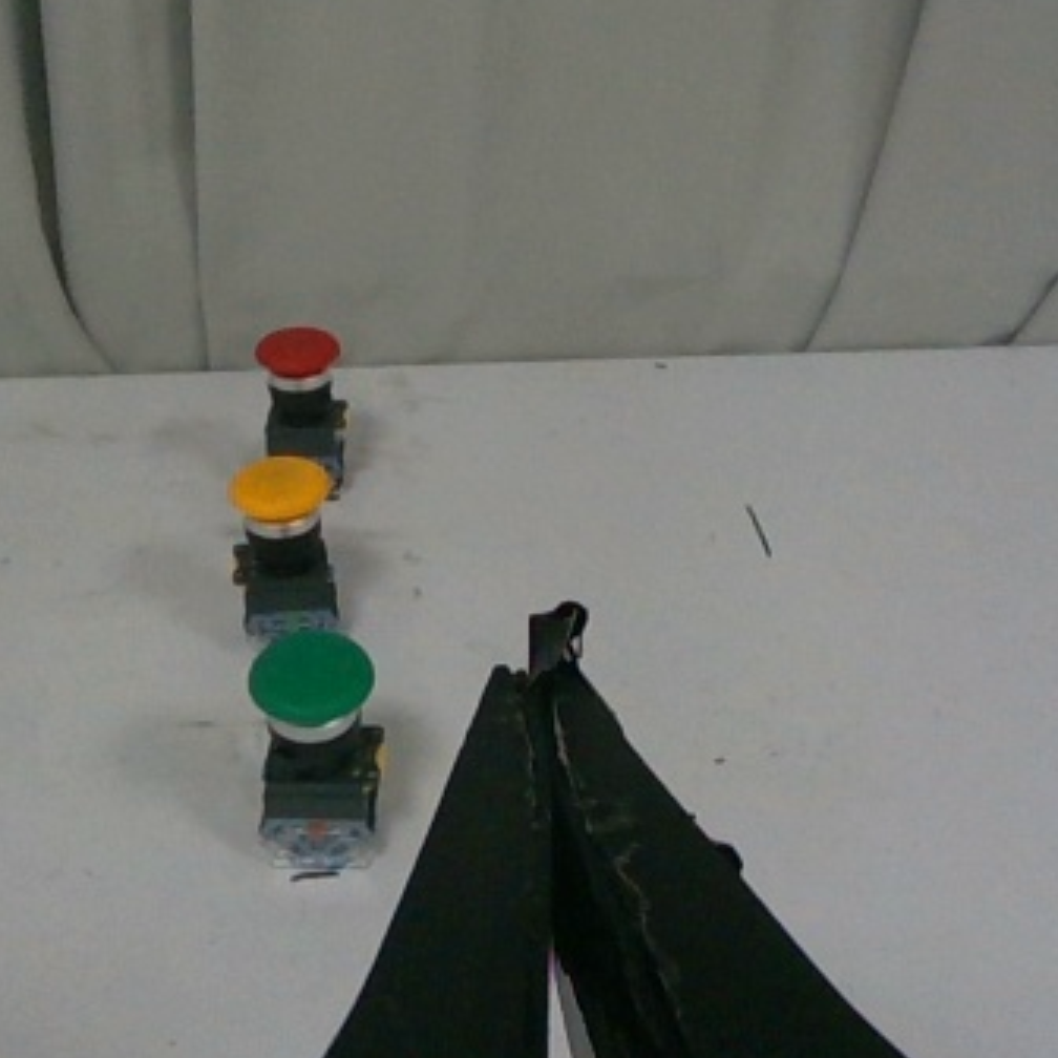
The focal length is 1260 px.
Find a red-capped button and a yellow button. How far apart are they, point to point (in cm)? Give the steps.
Red-capped button: at (297, 347), depth: about 56.8 cm
Yellow button: at (275, 489), depth: about 46.5 cm
Offset across the image: about 5.7 cm
Depth offset = 56.8 - 46.5 = 10.3 cm
Total distance = sqrt(offset across the image^2 + depth offset^2) = sqrt(5.7^2 + 10.3^2) = 11.8 cm
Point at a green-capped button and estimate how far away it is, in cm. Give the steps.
Position in the image: (310, 678)
Edge pixels: (250, 678), (373, 678)
Apparent size = 373 - 250 = 123 px
True size: about 3.7 cm
Depth = focal length * true size / apparent size = 1260 * 3.7 / 123 = 37.9 cm
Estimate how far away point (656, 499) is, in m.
0.587
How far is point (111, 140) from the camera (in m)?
0.609
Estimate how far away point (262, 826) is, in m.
0.398
